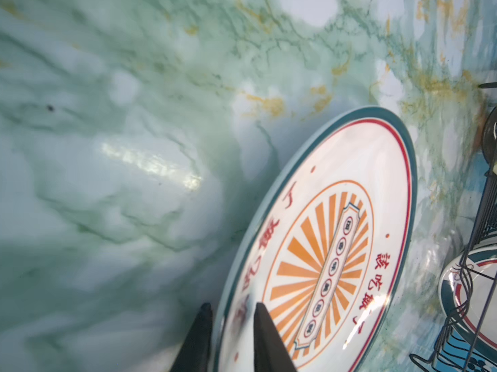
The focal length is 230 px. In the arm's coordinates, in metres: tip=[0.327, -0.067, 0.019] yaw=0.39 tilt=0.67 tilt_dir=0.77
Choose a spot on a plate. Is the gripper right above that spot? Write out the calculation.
Plate: at (319, 260)
Spot straight below the gripper: (228, 315)
Gap right in the image ≈ 0.067 m
Gap up in the image ≈ 0.002 m
Image right, in the arm's axes = (cos(yaw), sin(yaw)) = (cos(0.39), sin(0.39)) = (0.925, 0.380)
Image up, in the arm's axes = (-sin(yaw), cos(yaw)) = (-0.380, 0.925)
Move = gap right × image right + gap up × image up = 0.067 × (0.925, 0.380) + 0.002 × (-0.380, 0.925) = (0.061, 0.027) m
Goal = tip + move = (0.327, -0.067) + (0.061, 0.027) = (0.388, -0.040) m
Distance to move = √(0.061² + 0.027²) = 0.067 m
Lined up (within 0.02 m)? 0.067 ≥ 0.02, so no
